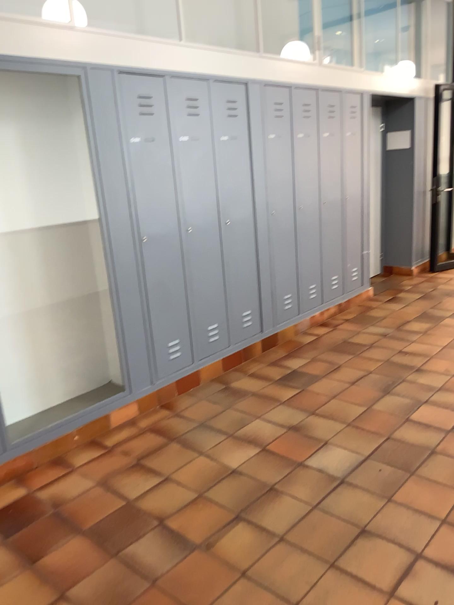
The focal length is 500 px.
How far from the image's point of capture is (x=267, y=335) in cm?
446

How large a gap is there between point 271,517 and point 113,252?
70.2 inches

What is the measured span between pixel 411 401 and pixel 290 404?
0.78m

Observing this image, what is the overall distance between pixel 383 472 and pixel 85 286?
2.20 meters

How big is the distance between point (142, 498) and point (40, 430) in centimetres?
81

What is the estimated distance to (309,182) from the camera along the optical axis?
15.3 feet

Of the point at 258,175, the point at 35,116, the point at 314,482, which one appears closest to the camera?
the point at 314,482

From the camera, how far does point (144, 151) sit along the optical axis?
10.6 ft

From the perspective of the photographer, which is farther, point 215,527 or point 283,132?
point 283,132

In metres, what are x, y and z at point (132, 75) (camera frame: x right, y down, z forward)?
(-0.57, -1.34, 3.07)

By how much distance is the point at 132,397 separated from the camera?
3299 millimetres

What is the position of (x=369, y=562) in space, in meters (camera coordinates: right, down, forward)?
(0.57, 1.07, 2.01)

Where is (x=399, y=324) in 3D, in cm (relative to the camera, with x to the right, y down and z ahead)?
(165, 27, 478)

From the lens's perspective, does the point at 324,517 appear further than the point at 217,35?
No

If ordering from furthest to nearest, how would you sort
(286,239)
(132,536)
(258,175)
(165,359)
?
(286,239) > (258,175) > (165,359) > (132,536)

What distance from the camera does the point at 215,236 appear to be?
12.5 ft

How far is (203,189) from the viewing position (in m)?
3.65

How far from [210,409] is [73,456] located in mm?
939

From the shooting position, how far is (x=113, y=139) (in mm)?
3012

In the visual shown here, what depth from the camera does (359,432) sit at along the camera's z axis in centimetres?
297

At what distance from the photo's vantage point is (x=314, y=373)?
3.87 metres

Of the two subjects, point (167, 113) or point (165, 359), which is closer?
point (167, 113)

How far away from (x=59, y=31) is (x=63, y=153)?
2.32 ft
